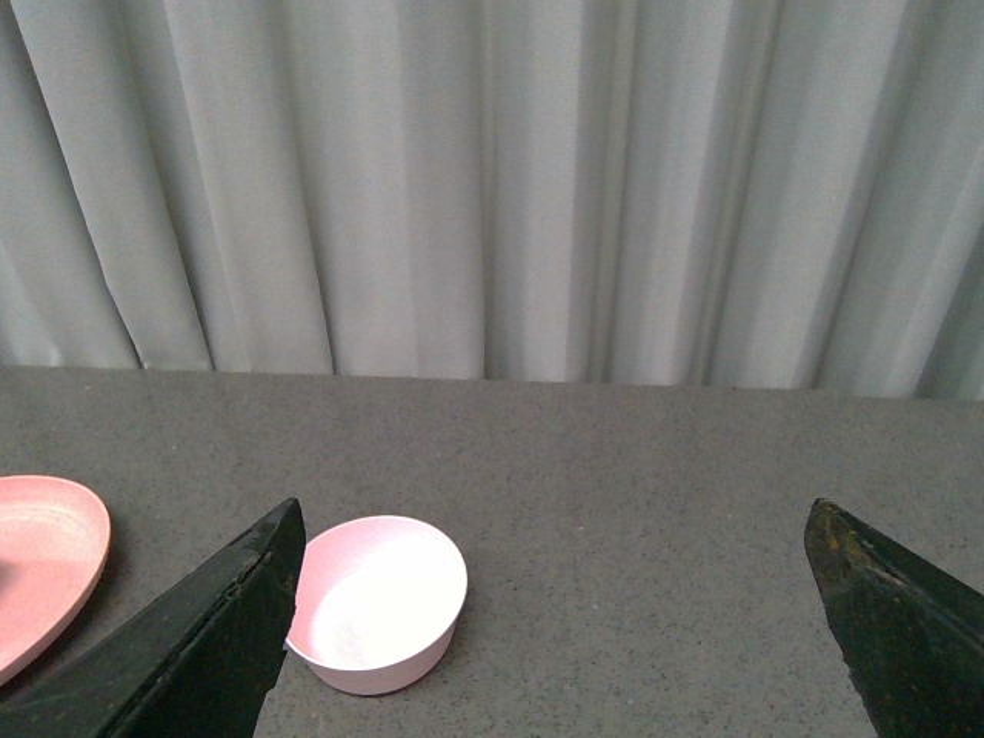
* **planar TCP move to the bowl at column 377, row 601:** Left 0.092 metres and down 0.293 metres.
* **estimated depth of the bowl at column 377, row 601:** 0.442 metres.
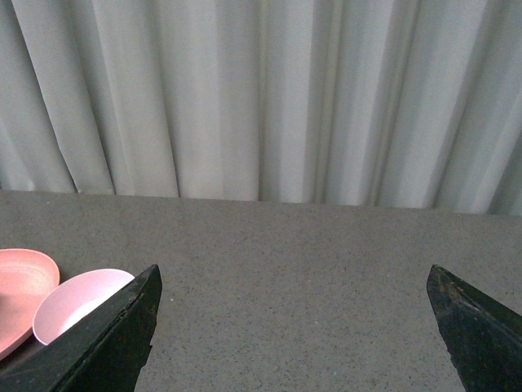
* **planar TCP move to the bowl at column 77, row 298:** Left 0.255 metres and down 0.261 metres.
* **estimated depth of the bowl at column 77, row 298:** 0.432 metres.
